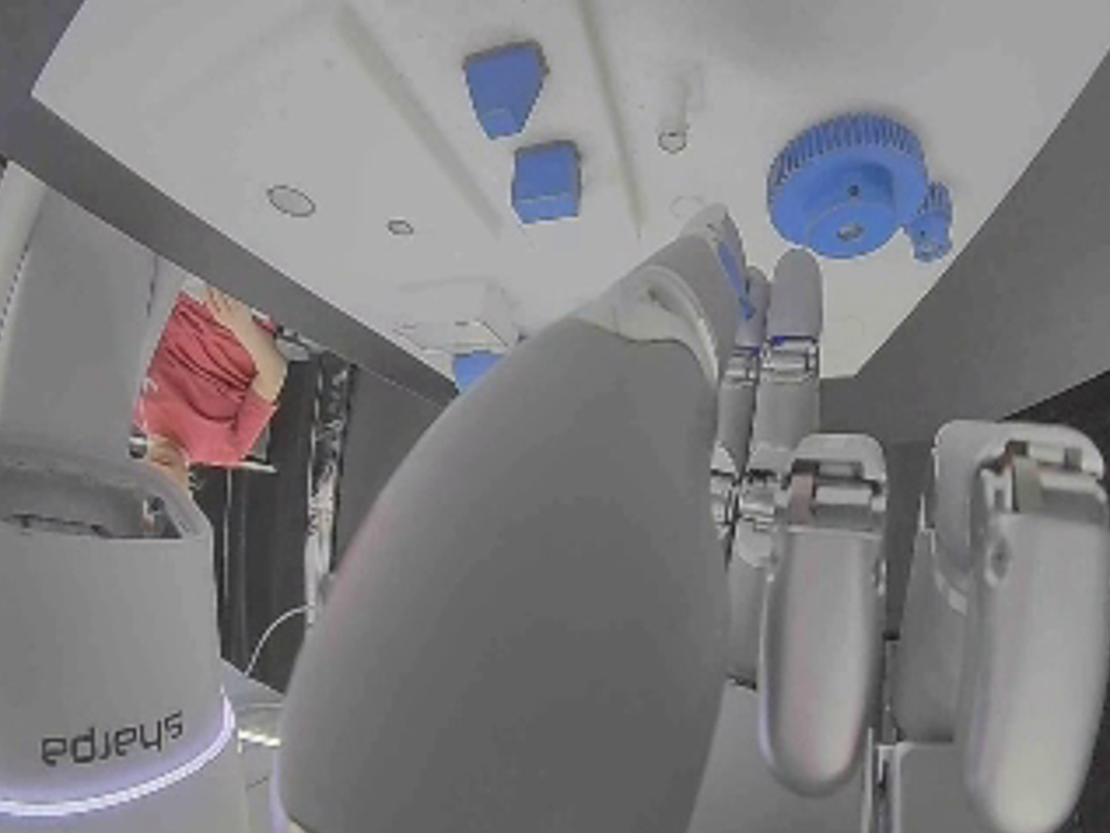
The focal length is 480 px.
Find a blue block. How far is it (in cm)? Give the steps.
Position in the image: (505, 85)
Endpoints: (500, 51), (522, 128)
Apparent size = √((522 − 500)² + (128 − 51)²) = 80 px
Real size ≈ 2.0 cm
Distance = focal length × real size ÷ apparent size = 480 × 2.0 ÷ 80 = 12.0 cm
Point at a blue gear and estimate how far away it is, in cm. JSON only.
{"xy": [852, 183], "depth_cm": 14.7}
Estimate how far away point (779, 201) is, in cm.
16.4
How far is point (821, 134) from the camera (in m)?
0.14
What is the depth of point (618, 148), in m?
0.16
